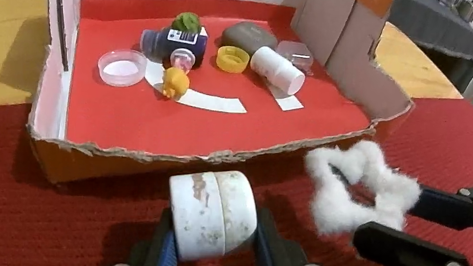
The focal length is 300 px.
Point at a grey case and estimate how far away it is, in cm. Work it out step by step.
Location: (248, 36)
Endpoints: (224, 28), (275, 48)
Size in pixels = sqrt((275 - 224)**2 + (48 - 28)**2) = 55 px
Physical size ~ 5.4 cm
Distance = focal length * physical size / size in pixels = 300 * 5.4 / 55 = 29.5 cm
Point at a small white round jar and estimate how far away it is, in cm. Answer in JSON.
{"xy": [212, 214], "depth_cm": 10.1}
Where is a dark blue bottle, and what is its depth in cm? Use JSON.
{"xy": [174, 43], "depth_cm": 24.5}
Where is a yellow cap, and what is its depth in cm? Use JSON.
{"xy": [232, 58], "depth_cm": 27.9}
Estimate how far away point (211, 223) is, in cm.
10.1
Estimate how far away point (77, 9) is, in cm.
27.1
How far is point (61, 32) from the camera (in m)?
0.207
